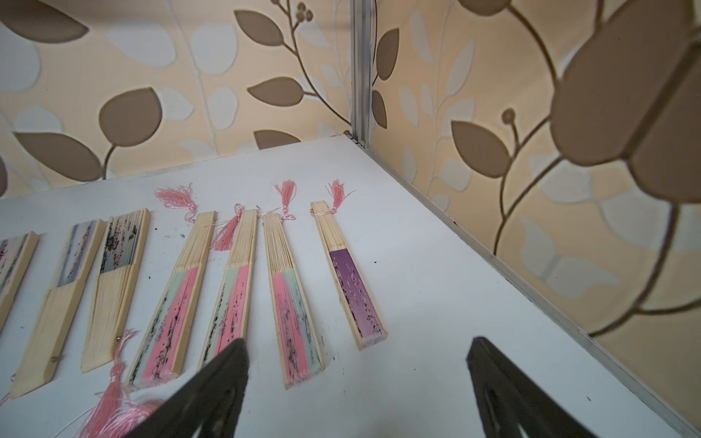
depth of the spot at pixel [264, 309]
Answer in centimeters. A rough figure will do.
The spot at pixel [264, 309] sits about 25 cm away.
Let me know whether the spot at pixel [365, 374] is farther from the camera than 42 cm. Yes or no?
no
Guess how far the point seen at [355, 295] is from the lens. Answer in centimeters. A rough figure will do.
I'd estimate 25 cm.
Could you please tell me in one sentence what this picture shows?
Several folded wooden fans, some with pink tassels, are laid out on a white surface in front of leaf-patterned walls, with two dark gripper fingers at the bottom edge.
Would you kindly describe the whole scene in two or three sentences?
A row of folded fans with pale wooden ribs and colored or patterned sections lies on a white surface, and several of them have pink tassels. Behind and to the right are cream-colored panels decorated with large brown and pale leaves. Two dark, blurry gripper fingers reach in from the bottom of the view.
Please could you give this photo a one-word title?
Fans
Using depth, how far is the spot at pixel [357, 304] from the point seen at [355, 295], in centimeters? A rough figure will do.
About 1 cm apart.
